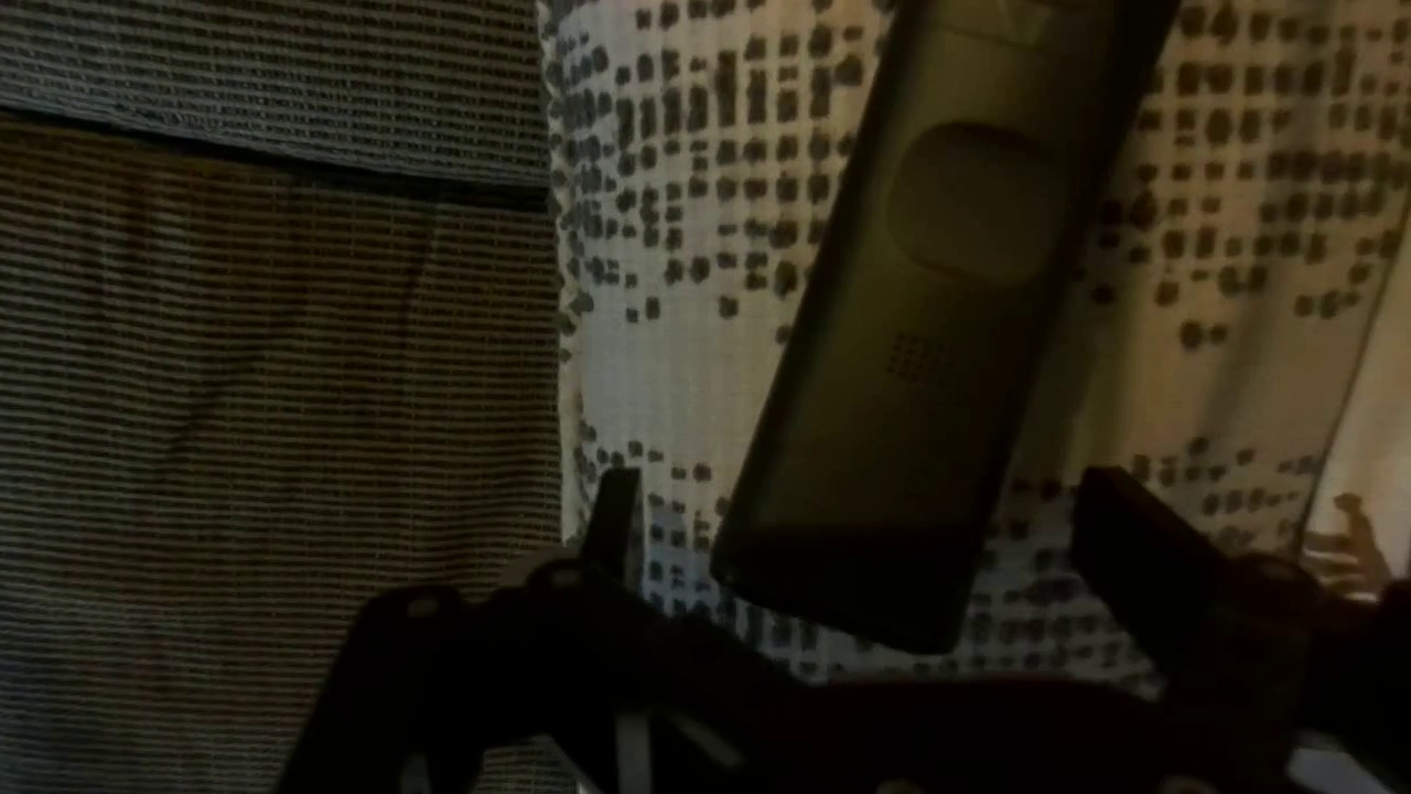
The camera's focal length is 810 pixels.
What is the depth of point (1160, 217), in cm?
16.6
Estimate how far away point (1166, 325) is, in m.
0.17
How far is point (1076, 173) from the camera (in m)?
0.14
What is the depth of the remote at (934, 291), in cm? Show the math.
True size ≈ 4.5 cm
Edges: (819, 251), (1050, 331)
Apparent size = sqrt((1050 - 819)^2 + (331 - 251)^2) = 244 px
Depth = focal length * true size / apparent size = 810 * 4.5 / 244 = 14.9 cm
